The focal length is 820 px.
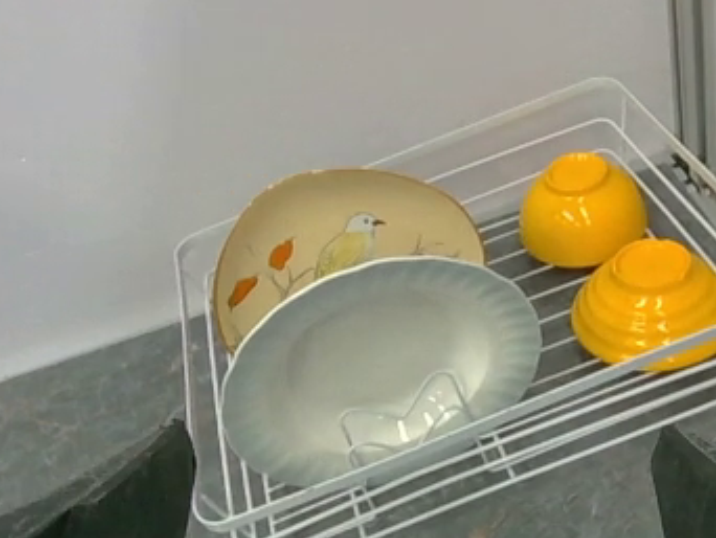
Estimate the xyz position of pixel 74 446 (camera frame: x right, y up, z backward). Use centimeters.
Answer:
(-25.1, -15.9, -74.1)

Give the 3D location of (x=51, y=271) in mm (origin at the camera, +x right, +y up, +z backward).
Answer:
(-289, -3, -805)

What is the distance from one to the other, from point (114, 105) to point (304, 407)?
336 mm

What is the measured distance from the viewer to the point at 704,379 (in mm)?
571

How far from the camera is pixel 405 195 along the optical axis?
583 millimetres

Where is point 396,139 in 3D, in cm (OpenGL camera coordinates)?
(3.7, 11.8, -76.4)

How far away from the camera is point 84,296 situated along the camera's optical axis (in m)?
0.83

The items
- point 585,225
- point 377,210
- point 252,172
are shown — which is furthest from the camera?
point 252,172

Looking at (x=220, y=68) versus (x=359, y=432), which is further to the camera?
(x=220, y=68)

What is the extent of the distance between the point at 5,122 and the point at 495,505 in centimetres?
50.4

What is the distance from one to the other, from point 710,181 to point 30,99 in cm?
53.8

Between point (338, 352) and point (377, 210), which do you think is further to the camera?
point (377, 210)

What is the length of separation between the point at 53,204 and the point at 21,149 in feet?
0.18

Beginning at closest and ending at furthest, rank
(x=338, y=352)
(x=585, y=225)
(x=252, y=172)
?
1. (x=338, y=352)
2. (x=585, y=225)
3. (x=252, y=172)

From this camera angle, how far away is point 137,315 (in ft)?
2.76

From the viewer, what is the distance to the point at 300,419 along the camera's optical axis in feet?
1.75

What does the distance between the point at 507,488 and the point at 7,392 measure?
1.727ft

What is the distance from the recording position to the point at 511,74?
2.424ft

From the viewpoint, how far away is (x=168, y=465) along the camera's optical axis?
0.453ft

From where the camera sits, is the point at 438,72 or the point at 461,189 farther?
the point at 461,189

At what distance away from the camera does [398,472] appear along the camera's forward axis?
57.3cm

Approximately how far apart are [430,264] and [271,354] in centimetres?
10.6

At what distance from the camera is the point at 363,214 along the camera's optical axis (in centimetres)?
59.5
